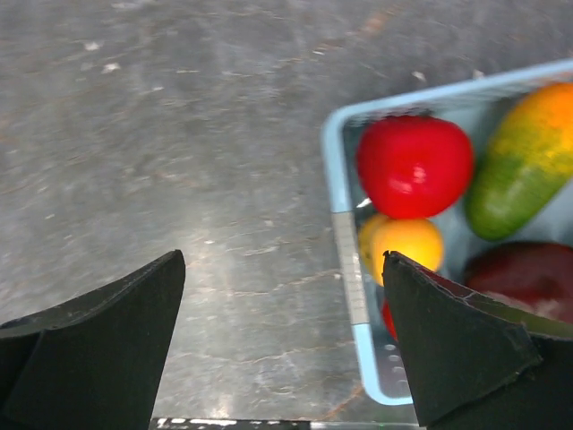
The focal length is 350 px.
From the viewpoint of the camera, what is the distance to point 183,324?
34.3cm

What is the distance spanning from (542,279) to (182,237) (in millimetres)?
290

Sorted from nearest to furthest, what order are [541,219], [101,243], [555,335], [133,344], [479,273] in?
[555,335] < [133,344] < [479,273] < [541,219] < [101,243]

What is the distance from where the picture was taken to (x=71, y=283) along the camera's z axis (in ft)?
1.138

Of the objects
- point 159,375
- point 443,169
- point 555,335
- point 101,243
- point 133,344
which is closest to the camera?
point 555,335

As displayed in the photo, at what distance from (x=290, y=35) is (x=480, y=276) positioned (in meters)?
0.245

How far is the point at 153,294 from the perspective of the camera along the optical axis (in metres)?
0.115

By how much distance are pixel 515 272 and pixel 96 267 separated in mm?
364

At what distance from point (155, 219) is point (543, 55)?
0.359 meters

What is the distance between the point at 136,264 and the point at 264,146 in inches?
6.64

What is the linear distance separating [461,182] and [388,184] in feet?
0.170

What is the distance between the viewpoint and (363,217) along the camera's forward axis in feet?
0.949

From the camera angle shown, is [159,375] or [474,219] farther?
[474,219]

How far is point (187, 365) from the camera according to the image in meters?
0.351

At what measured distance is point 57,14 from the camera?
1.000 ft

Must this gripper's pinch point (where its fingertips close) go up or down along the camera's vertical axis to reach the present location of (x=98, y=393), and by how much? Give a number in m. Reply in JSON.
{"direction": "down", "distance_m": 0.025}

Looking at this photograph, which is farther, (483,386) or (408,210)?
(408,210)

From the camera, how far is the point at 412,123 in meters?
0.232

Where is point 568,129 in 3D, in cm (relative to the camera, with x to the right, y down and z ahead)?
(18.5, -5.7, 22.6)

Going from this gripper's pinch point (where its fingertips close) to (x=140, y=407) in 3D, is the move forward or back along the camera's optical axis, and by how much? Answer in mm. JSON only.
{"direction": "back", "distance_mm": 45}

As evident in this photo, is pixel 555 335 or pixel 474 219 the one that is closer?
pixel 555 335

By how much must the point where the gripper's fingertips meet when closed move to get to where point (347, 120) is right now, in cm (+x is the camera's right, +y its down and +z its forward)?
(4.2, -8.0, 8.0)

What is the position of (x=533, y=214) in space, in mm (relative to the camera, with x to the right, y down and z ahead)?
(179, -1, 251)

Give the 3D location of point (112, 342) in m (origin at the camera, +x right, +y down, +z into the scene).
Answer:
(-0.044, 0.032, 0.089)

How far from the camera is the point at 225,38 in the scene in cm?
29.6

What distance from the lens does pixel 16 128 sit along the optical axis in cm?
32.5

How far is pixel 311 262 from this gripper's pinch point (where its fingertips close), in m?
0.176
